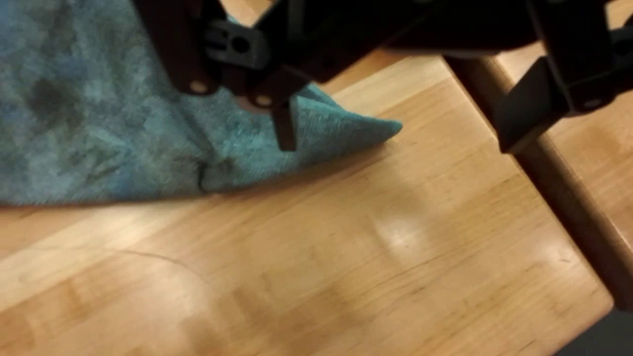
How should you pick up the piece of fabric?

Pinch a raised fold or a loose corner gently between your fingers, then lift it slowly.

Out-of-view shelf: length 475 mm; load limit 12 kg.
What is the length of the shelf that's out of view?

The shelf is 475 mm long.

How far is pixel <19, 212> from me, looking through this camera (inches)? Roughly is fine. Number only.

8

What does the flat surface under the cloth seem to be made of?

Light-coloured wood

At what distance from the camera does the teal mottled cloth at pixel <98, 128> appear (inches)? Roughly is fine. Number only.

8

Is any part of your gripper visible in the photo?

Yes, dark parts of the gripper can be seen at the top.

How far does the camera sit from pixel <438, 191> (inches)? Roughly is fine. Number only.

8

